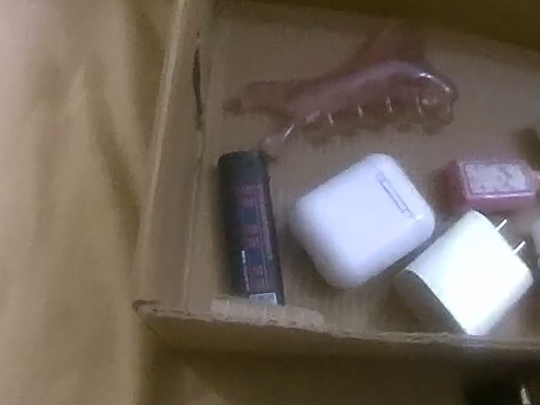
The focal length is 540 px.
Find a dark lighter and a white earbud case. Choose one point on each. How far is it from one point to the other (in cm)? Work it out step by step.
Dark lighter: at (249, 237), depth ~ 21.1 cm
White earbud case: at (359, 218), depth ~ 20.8 cm
Difference across the image ~ 4.3 cm
Depth difference = 21.1 - 20.8 = 0.3 cm
Distance = sqrt(difference across the image**2 + depth difference**2) = sqrt(4.3**2 + 0.3**2) = 4.3 cm
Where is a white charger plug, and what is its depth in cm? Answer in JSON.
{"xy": [463, 271], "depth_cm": 20.1}
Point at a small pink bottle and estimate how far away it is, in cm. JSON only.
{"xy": [487, 184], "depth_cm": 22.7}
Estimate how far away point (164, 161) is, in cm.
12.6
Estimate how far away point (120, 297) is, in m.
0.206
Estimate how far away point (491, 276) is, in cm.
20.2
